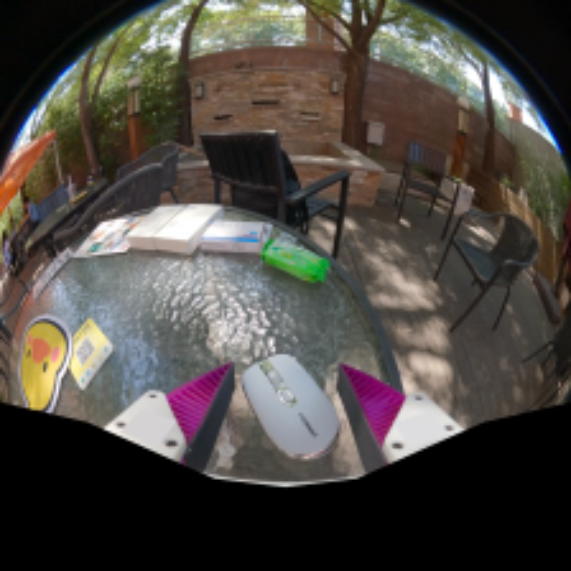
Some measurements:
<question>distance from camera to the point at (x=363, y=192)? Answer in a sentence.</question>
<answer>By my estimate, the point at (x=363, y=192) is 2064 mm from the camera.</answer>
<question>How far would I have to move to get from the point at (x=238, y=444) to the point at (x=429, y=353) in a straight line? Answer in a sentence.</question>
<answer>The straight-line distance between the point at (x=238, y=444) and the point at (x=429, y=353) is 1191 mm.</answer>
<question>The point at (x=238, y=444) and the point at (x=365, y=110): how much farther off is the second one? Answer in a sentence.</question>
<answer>The depth of the point at (x=365, y=110) exceeds that of the point at (x=238, y=444) by 2733 mm.</answer>
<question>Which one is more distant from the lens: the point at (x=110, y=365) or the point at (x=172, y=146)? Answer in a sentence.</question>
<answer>Checking the point at (x=110, y=365) against the point at (x=172, y=146), the farther from the camera turns out to be the point at (x=172, y=146).</answer>
